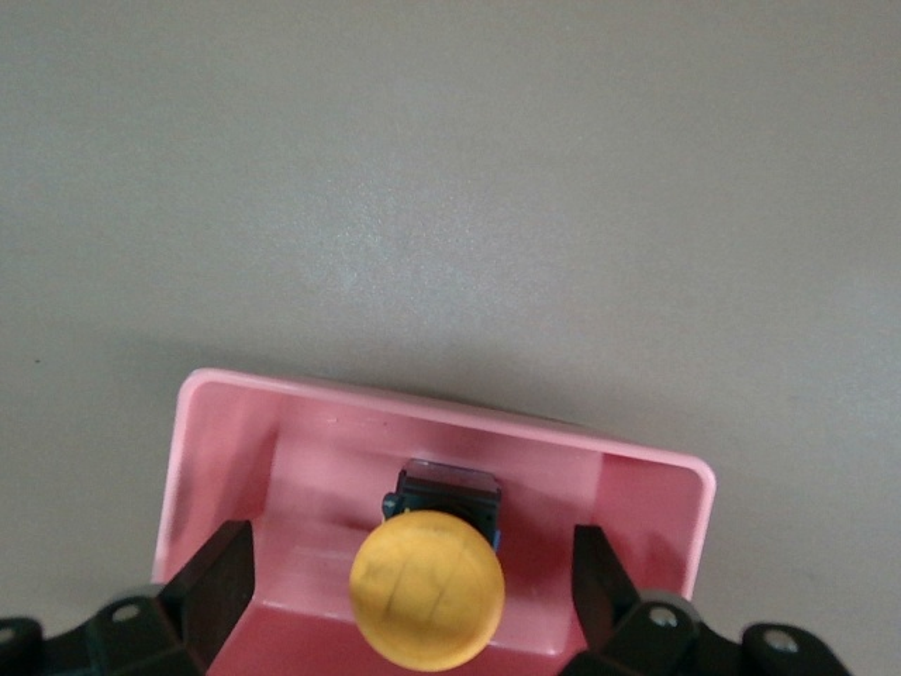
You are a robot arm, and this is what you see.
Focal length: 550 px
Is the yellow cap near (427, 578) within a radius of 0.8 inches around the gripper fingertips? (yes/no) no
